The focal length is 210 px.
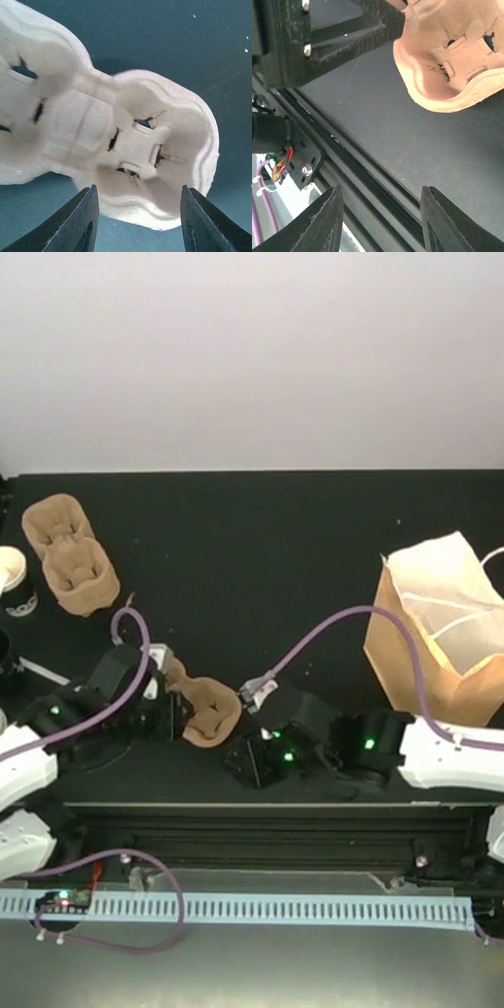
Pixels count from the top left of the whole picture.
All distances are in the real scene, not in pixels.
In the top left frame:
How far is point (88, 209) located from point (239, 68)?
0.780ft

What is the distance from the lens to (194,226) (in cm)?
7.3

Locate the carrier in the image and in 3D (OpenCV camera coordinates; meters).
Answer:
[127,142], at (0.001, 0.014, 0.184)

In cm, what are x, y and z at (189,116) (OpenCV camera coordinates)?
(5.3, -0.8, 16.7)

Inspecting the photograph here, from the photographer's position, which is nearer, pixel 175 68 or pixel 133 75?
pixel 133 75

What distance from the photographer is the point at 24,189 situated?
16.0cm

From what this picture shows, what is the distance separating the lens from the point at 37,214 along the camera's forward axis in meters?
0.161

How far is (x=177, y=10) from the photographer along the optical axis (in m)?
0.218

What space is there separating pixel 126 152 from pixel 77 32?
0.373 feet

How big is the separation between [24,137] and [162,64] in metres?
0.141

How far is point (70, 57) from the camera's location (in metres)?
0.139

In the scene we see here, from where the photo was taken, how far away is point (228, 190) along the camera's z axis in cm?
21.5

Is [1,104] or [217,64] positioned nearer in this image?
[1,104]

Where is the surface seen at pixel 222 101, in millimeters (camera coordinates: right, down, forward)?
(108, -27, 224)

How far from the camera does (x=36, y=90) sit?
0.164 m

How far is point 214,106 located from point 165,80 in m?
0.097

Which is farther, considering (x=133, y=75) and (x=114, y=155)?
(x=114, y=155)

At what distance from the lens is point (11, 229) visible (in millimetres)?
155
